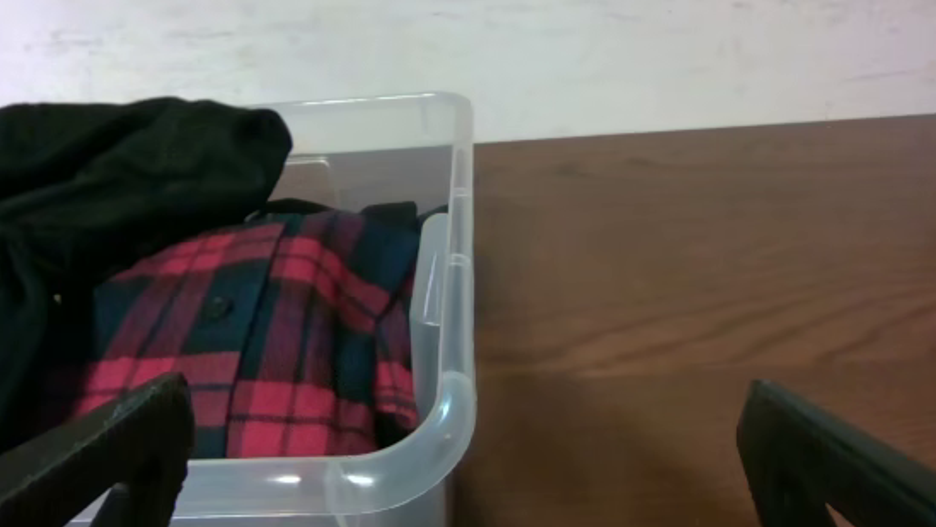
Query: Does the plaid shirt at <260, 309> appear on the left or right relative to the tool tip?
Result: left
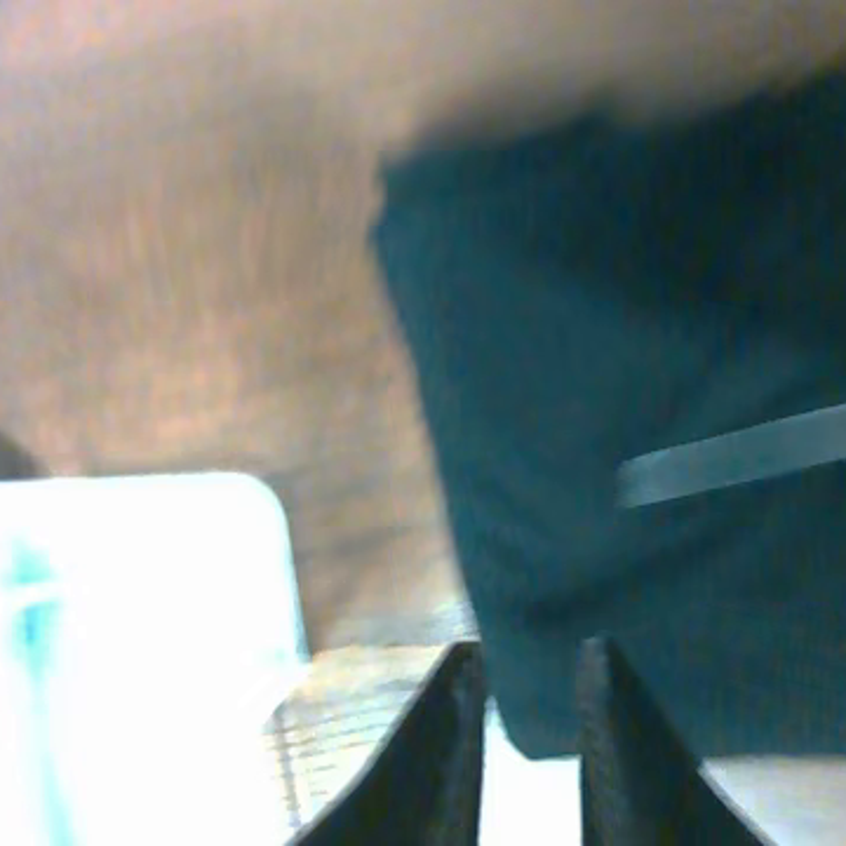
Query: Does the black cloth at <640, 273> appear on the left or right relative to the tool tip?
Result: right
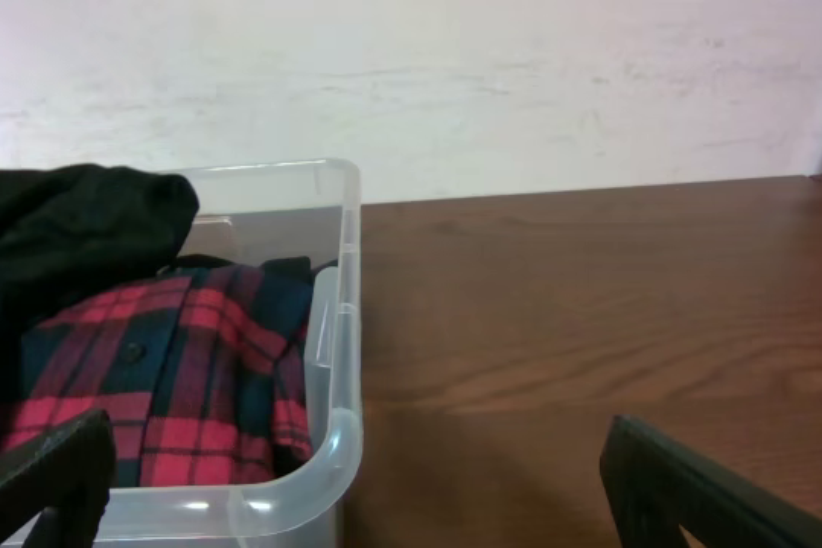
Query: Does the container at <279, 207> appear on the left or right relative to the tool tip?
Result: left
